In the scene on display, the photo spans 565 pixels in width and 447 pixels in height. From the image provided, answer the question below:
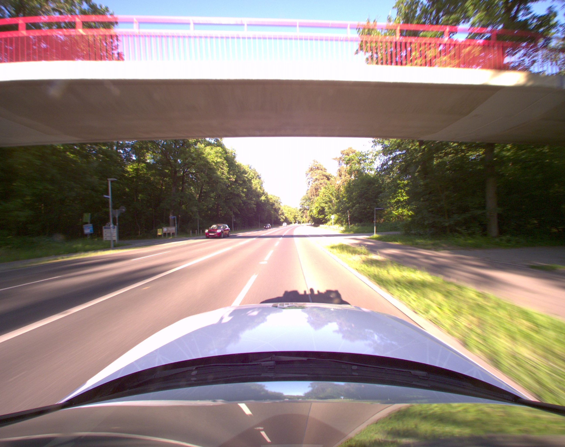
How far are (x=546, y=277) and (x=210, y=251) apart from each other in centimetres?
1284

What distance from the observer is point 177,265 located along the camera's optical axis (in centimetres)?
806

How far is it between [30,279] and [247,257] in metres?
6.71

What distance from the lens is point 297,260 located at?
346 inches

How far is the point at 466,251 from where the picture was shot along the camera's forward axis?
977 centimetres

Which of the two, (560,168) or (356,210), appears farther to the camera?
(356,210)

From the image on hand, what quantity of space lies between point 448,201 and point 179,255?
17131mm

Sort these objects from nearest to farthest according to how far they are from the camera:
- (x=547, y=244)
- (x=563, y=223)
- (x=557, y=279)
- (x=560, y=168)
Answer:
(x=557, y=279) < (x=547, y=244) < (x=560, y=168) < (x=563, y=223)

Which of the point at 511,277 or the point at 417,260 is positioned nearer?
the point at 511,277

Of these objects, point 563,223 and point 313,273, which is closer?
point 313,273

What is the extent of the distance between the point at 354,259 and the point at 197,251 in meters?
8.78

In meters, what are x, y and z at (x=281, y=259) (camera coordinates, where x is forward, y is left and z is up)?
(9.07, 0.20, -1.58)

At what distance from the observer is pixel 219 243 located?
692 inches

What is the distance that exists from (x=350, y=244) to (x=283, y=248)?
5048mm

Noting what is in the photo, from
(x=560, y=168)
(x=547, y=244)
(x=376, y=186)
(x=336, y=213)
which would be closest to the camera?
(x=547, y=244)

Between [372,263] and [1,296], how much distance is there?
9.80 m

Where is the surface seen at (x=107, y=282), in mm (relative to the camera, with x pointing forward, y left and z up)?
(5755, 4875, -1608)

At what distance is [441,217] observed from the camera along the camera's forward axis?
13442mm

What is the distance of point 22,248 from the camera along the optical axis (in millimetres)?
13580

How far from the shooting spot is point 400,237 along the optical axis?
15535mm

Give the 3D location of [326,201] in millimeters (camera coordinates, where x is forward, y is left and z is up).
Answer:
(56657, -10666, 5530)

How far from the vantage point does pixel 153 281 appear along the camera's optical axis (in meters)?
5.79

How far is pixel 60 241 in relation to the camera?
16.1 metres
